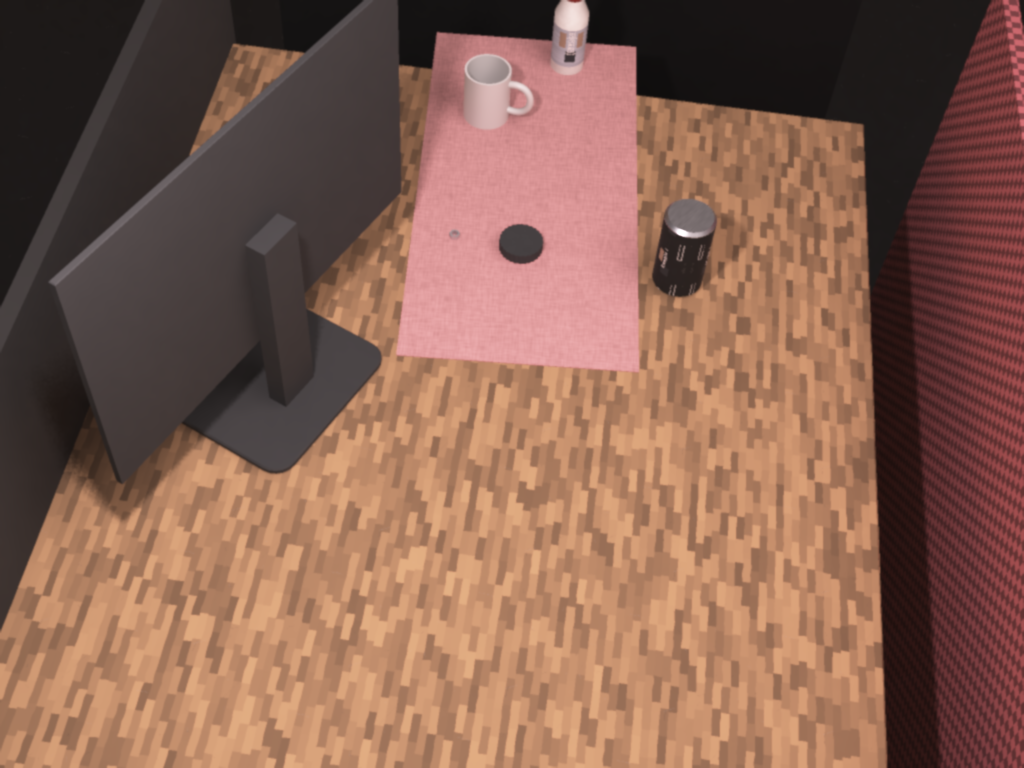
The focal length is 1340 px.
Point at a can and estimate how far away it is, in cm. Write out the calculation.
Location: (684, 247)
Edge pixels: (671, 295), (695, 200)
Size in the image = √((695 − 671)² + (295 − 200)²) = 98 px
Actual size ≈ 13.0 cm
Depth = focal length × actual size ÷ size in the image = 1340 × 13.0 ÷ 98 = 177.8 cm
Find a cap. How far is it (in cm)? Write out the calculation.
Location: (521, 243)
Edge pixels: (499, 244), (542, 244)
Size in the image = 542 − 499 = 43 px
Actual size ≈ 5.7 cm
Depth = focal length × actual size ÷ size in the image = 1340 × 5.7 ÷ 43 = 177.6 cm
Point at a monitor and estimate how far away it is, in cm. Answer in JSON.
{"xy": [244, 265], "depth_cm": 141.4}
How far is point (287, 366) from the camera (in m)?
1.55
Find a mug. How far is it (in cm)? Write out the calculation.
Location: (491, 92)
Edge pixels: (475, 57), (505, 120)
Size in the image = √((505 − 475)² + (120 − 57)²) = 70 px
Actual size ≈ 9.8 cm
Depth = focal length × actual size ÷ size in the image = 1340 × 9.8 ÷ 70 = 187.6 cm
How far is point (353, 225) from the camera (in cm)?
159.8
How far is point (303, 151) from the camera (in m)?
1.41
